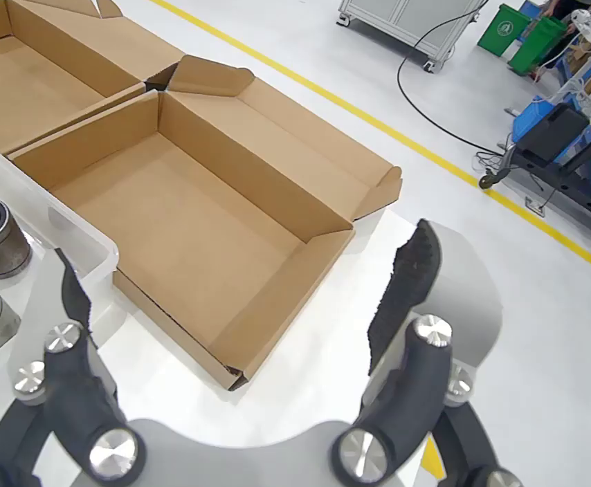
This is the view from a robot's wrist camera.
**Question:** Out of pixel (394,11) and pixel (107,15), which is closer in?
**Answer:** Pixel (107,15).

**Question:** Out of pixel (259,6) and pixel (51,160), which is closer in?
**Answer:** Pixel (51,160).

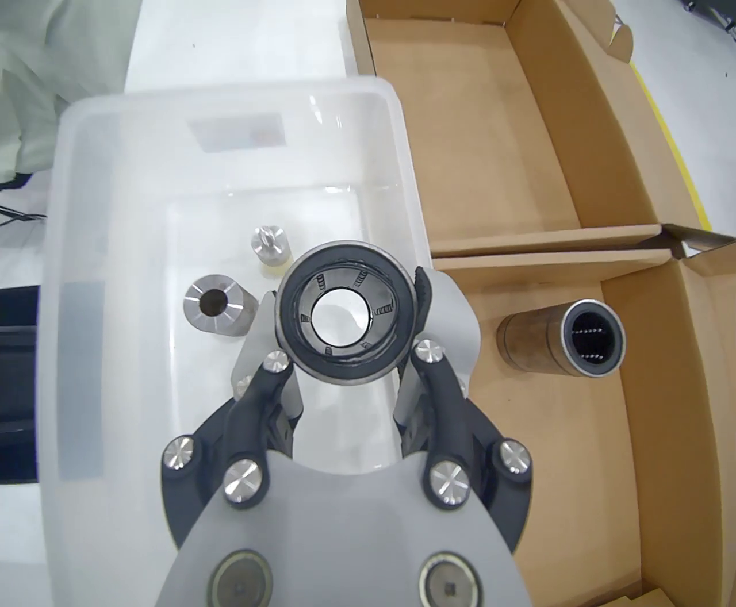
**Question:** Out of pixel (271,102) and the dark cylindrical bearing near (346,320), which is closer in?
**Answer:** Pixel (271,102).

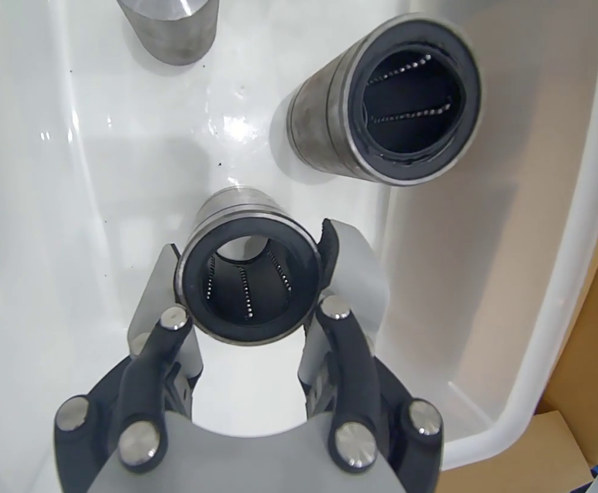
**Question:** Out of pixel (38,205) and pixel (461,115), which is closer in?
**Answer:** Pixel (461,115).

